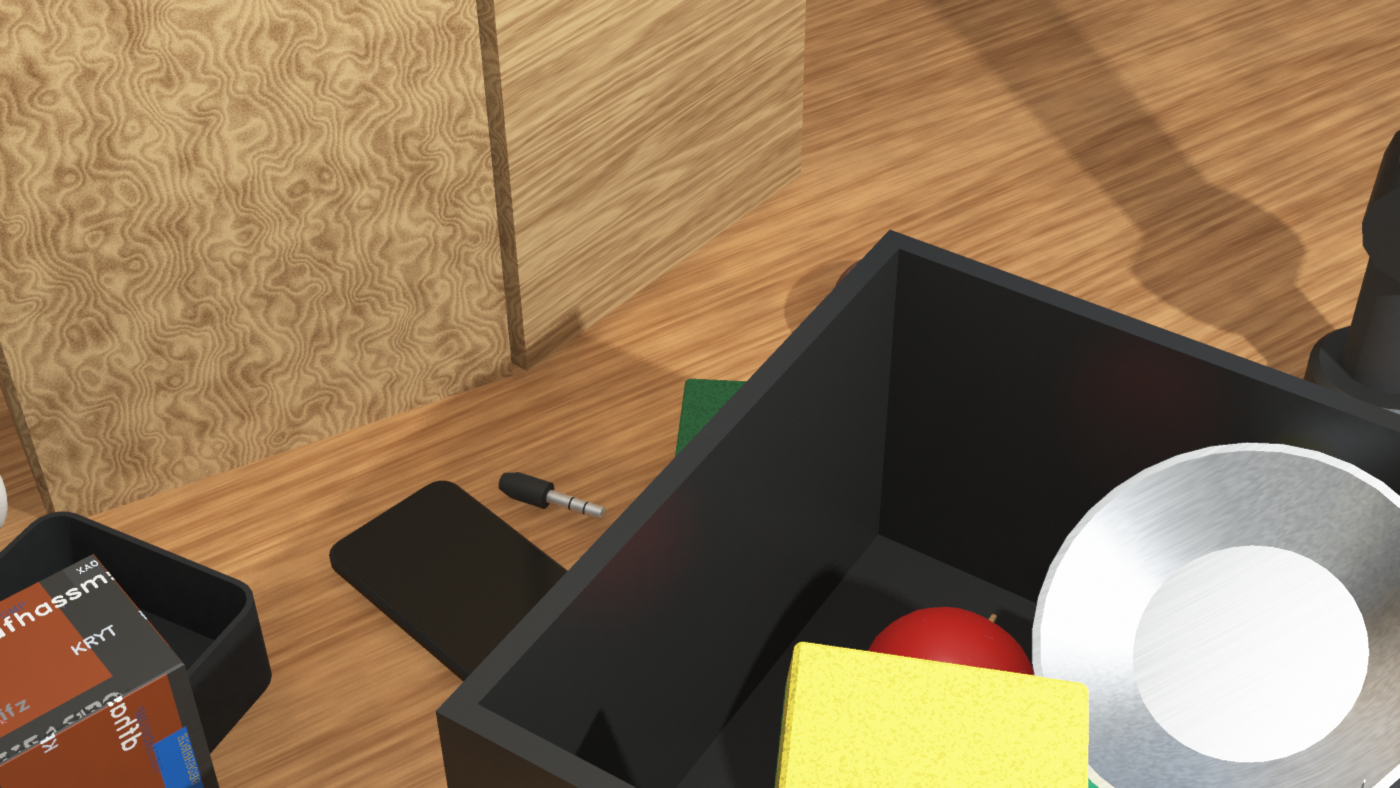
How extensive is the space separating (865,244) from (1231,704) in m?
0.463

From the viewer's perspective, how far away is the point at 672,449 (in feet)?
3.149

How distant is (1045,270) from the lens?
106.2cm

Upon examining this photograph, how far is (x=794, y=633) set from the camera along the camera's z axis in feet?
2.823

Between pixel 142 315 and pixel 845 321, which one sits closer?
pixel 845 321

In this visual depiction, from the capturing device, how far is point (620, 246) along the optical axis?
1.015 meters

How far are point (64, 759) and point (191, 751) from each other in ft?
0.166

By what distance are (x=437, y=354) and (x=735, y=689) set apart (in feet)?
0.826

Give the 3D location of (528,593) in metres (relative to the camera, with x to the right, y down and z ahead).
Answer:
(-0.077, 0.090, 0.878)

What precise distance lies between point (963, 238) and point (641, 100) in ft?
0.707

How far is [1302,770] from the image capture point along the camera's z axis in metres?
0.643

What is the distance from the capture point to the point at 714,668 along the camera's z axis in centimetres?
79.2

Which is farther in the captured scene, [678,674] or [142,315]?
[142,315]

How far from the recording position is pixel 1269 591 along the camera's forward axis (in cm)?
68.1

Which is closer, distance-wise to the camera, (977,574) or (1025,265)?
(977,574)

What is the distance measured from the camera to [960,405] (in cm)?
83.2

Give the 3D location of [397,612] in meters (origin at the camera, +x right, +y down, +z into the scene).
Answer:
(-0.135, 0.097, 0.871)

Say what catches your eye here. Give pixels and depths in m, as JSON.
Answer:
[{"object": "plug", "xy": [545, 494], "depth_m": 0.924}]
